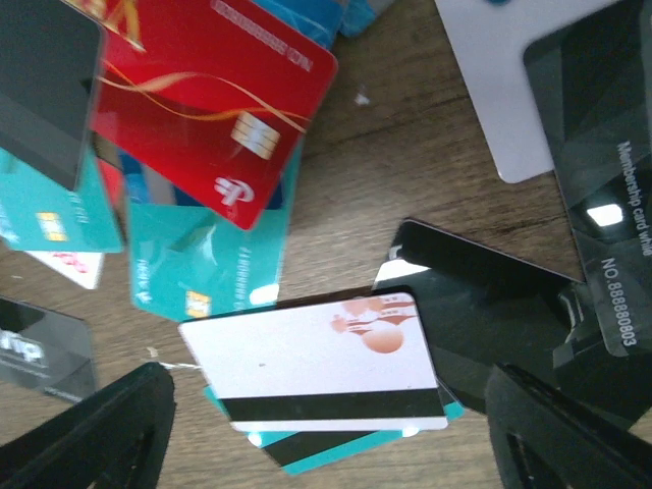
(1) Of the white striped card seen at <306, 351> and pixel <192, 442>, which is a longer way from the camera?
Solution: Pixel <192, 442>
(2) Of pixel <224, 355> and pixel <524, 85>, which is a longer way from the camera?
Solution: Pixel <224, 355>
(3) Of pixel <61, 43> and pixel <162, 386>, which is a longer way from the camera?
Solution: Pixel <61, 43>
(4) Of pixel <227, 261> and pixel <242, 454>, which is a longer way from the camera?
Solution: Pixel <242, 454>
